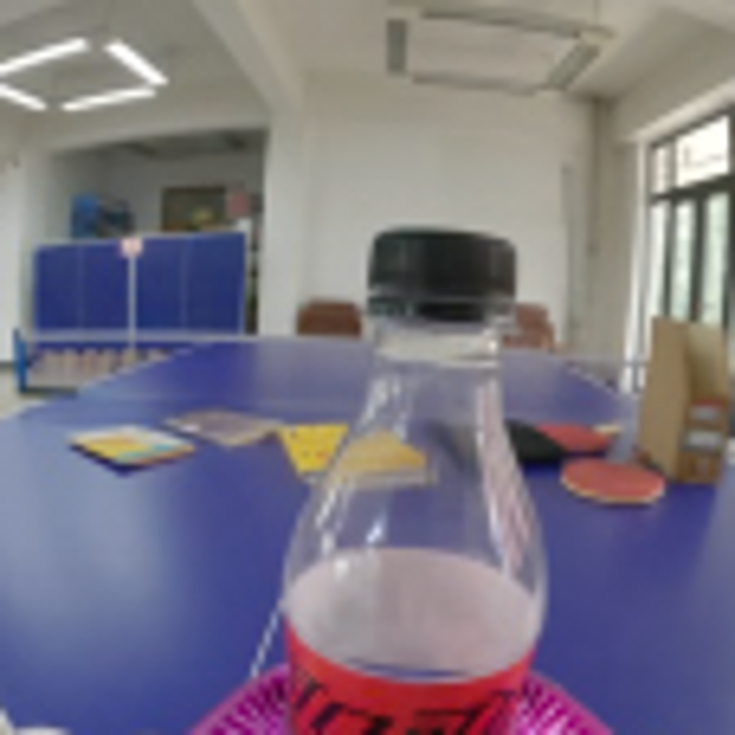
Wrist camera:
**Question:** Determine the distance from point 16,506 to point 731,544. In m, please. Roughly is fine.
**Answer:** 0.89 m

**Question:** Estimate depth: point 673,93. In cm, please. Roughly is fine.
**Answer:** 430 cm

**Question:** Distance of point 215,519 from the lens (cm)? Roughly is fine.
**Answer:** 61 cm

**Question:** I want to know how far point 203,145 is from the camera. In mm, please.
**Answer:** 7652 mm

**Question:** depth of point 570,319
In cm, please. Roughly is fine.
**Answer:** 649 cm

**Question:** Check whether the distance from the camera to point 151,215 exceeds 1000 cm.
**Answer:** No

